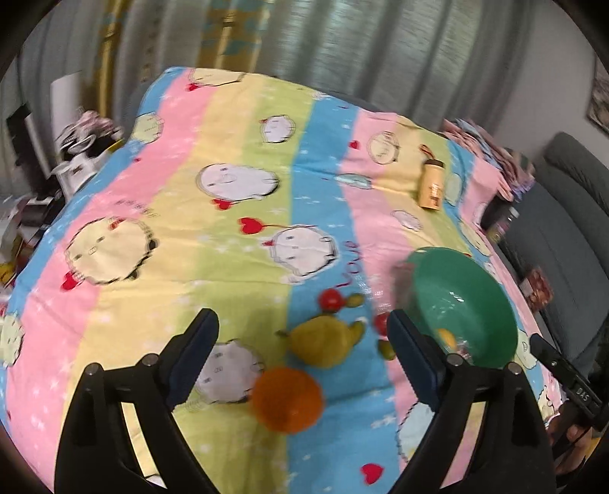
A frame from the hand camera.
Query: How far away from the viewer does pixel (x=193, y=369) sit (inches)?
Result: about 3.0 in
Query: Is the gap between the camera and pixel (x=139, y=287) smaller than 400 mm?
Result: yes
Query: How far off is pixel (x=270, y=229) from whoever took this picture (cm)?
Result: about 36.5 cm
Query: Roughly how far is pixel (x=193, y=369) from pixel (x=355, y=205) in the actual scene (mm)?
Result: about 448 mm
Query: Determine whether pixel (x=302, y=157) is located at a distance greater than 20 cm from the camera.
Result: yes
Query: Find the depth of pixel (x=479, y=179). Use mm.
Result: about 606 mm
